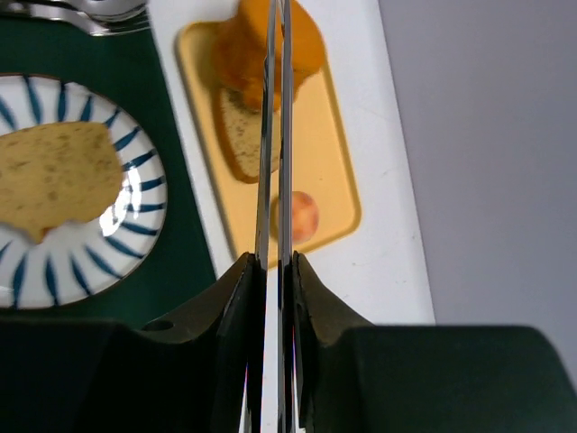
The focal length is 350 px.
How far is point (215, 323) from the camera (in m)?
0.076
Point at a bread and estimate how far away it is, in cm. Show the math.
Location: (60, 169)
Endpoints: (61, 123), (61, 224)
Size in pixels = 224 - 123 = 101 px
Real size ≈ 8.7 cm
Distance = focal length · real size / size in pixels = 350 · 8.7 / 101 = 30.1 cm
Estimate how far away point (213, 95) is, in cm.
41.7
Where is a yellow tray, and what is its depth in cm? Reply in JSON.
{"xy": [323, 175], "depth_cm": 51.4}
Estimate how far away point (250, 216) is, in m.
0.445
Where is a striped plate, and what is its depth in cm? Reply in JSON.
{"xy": [81, 259], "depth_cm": 32.5}
